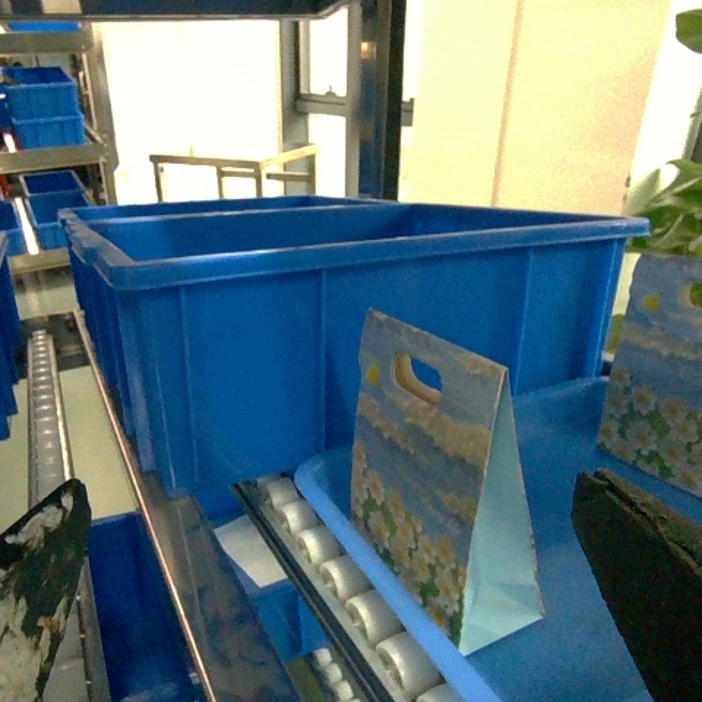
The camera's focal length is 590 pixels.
- Looking down the gripper's axis, how far ahead of the tips is the flower gift bag at [439, 489] (cm)?
- 15.7 cm.
- Along the tool's pointing axis, how far past the tip is the blue tray at [569, 657] (cm)?
- 10.7 cm.
- Does the end effector need a leftward or rightward shift to align with the large blue bin at [240, 307]?
- Left.
- In this wrist-cam shot, is the blue tray at [569, 657] on the left or the right side of the fingers?
- Right.
